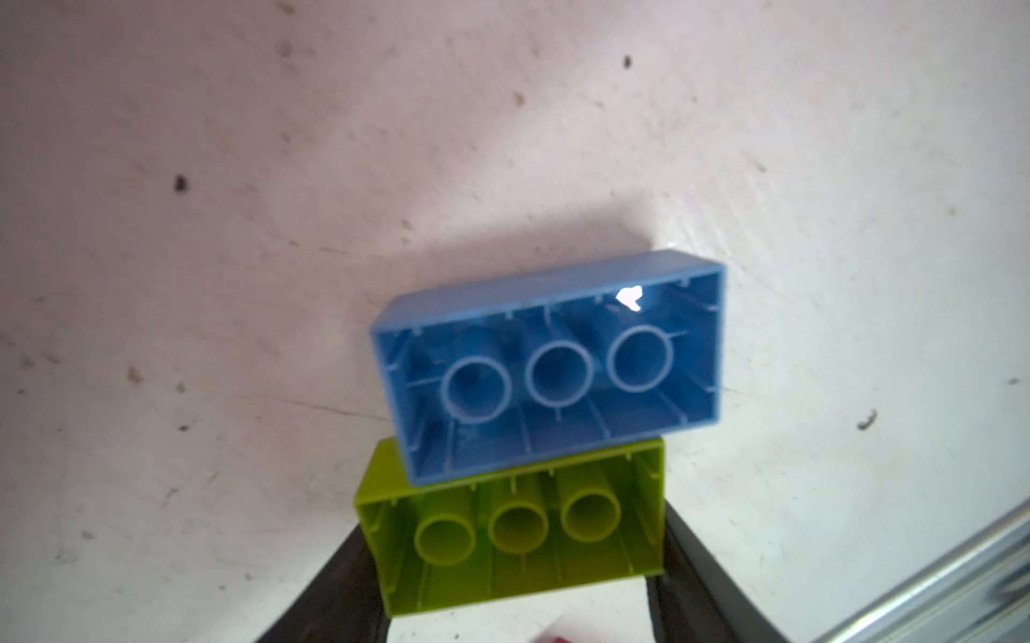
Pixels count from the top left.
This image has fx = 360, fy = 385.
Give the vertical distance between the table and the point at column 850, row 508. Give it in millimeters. 0
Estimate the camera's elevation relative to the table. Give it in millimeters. 83
